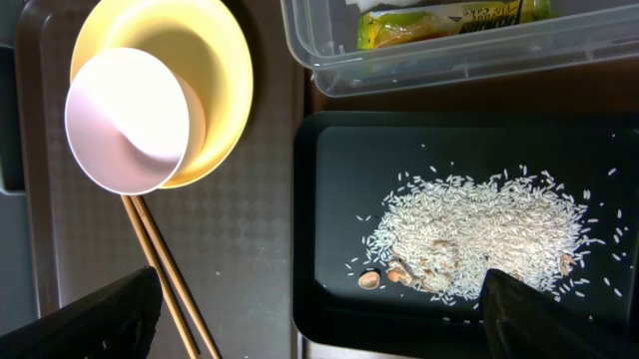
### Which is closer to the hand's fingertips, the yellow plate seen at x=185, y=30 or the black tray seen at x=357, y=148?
the black tray

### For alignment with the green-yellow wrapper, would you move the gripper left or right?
right

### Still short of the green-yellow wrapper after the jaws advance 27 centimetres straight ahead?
no

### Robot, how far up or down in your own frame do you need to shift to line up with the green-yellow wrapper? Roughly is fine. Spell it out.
up by seven centimetres

